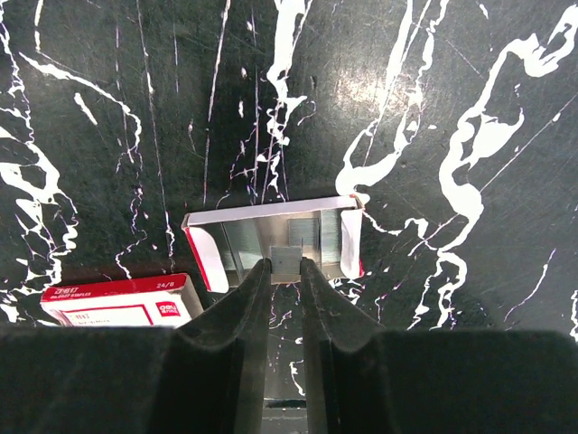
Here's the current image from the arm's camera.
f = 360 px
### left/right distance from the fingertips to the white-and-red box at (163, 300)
Estimate: 5.6 centimeters to the left.

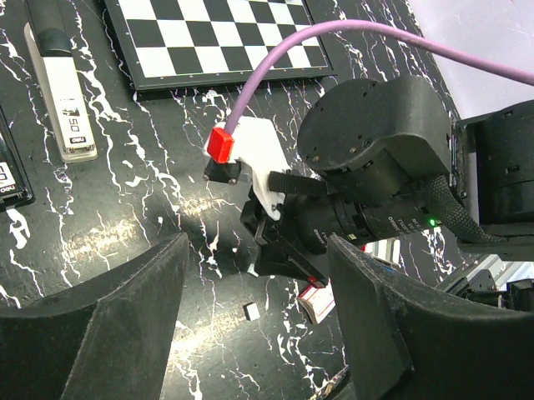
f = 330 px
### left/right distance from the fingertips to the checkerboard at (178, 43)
Estimate: 9.6 centimeters to the left.

